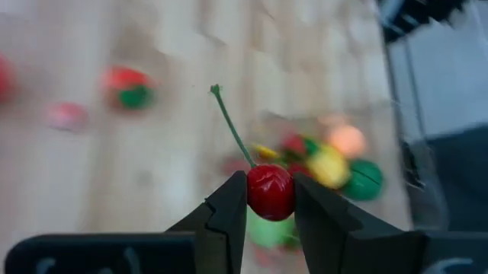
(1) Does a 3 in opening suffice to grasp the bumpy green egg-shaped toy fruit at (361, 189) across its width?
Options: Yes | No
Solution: Yes
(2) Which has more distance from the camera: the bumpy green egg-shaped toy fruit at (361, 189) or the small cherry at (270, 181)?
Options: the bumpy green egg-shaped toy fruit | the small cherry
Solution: the bumpy green egg-shaped toy fruit
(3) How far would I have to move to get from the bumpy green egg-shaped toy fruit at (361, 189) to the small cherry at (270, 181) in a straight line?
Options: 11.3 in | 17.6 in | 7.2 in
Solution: 11.3 in
